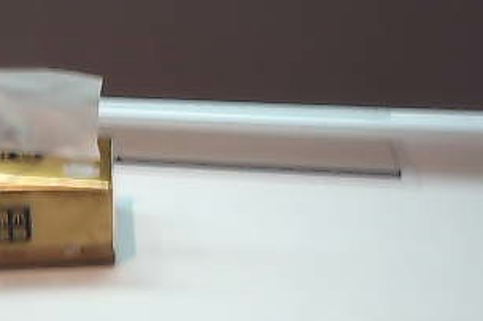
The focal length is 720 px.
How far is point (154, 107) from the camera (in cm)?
79.5
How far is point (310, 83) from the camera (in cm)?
72.0
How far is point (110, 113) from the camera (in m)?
0.783
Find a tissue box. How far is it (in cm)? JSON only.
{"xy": [7, 220], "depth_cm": 46.2}
